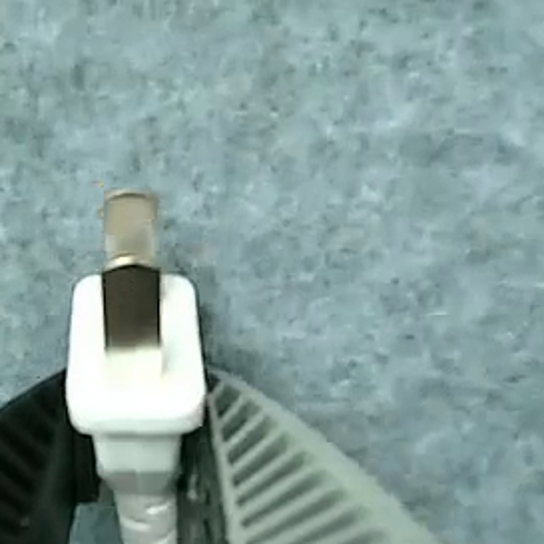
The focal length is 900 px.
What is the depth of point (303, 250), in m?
0.112
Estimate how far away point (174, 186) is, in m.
0.110
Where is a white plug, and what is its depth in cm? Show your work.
Pixel: (134, 369)
Endpoints: (66, 381), (204, 381)
Size in the image = 204 - 66 = 138 px
True size ≈ 1.6 cm
Depth = focal length * true size / size in the image = 900 * 1.6 / 138 = 10.4 cm
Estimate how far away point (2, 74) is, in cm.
10.8
